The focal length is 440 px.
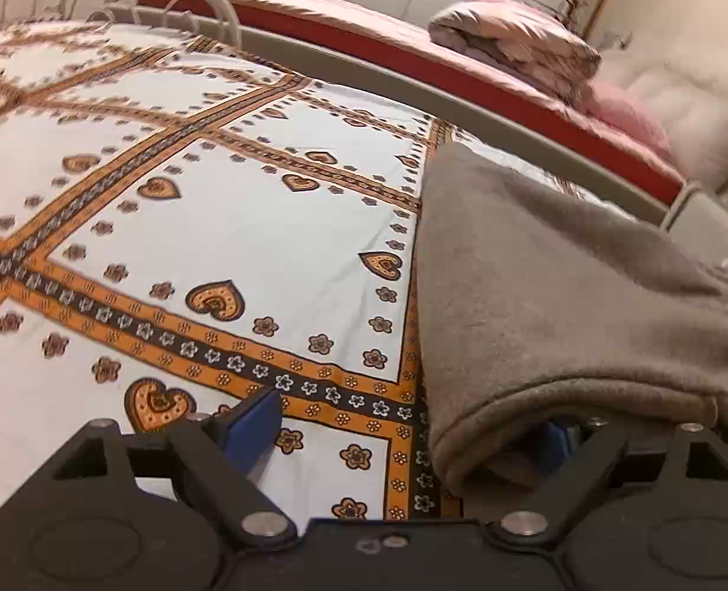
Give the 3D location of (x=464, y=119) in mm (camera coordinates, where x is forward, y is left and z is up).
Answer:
(1050, -252, 454)

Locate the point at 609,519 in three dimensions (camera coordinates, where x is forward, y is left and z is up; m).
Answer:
(0.054, -0.038, -0.035)

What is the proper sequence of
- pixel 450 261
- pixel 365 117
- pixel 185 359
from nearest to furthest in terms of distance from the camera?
1. pixel 185 359
2. pixel 450 261
3. pixel 365 117

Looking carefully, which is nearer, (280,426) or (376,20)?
(280,426)

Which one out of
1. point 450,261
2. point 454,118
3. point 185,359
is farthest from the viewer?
point 454,118

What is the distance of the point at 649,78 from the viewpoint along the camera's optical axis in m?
1.538

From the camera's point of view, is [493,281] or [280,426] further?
[493,281]

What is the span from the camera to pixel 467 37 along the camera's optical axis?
1134 millimetres

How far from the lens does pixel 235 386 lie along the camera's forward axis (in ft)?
0.504

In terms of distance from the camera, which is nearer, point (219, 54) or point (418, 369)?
point (418, 369)

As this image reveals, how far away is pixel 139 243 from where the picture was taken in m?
0.193

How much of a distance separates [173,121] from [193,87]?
0.108 meters

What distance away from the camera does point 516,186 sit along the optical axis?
0.813ft

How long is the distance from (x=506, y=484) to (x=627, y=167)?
1279 millimetres

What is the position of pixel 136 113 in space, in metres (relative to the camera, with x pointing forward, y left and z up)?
(0.302, 0.188, 0.146)

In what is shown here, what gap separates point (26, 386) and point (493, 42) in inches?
54.18

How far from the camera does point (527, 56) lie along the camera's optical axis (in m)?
1.119

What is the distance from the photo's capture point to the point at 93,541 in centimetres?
5.0

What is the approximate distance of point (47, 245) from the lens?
6.63 inches

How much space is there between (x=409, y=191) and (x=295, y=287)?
0.556 feet

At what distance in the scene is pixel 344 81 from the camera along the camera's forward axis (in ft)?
3.388

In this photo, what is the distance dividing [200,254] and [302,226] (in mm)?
68

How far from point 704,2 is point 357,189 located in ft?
8.708
